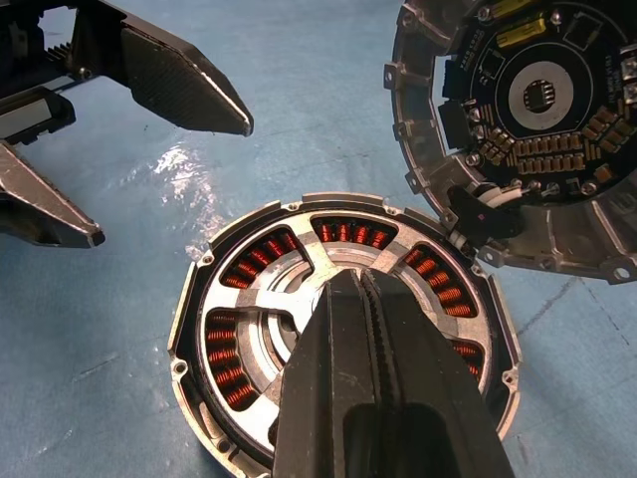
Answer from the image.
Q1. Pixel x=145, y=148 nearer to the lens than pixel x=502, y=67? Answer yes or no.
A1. no

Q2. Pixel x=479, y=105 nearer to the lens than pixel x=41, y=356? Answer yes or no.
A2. yes

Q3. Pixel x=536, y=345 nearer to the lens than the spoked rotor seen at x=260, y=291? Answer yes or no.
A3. no

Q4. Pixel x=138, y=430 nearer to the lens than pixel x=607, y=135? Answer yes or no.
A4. no

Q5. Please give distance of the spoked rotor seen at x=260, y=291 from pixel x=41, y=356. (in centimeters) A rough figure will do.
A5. 8

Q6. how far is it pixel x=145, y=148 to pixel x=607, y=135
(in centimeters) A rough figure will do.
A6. 19

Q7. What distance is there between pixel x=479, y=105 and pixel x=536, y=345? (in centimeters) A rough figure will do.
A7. 9

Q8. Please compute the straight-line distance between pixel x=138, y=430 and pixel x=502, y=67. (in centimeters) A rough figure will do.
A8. 14

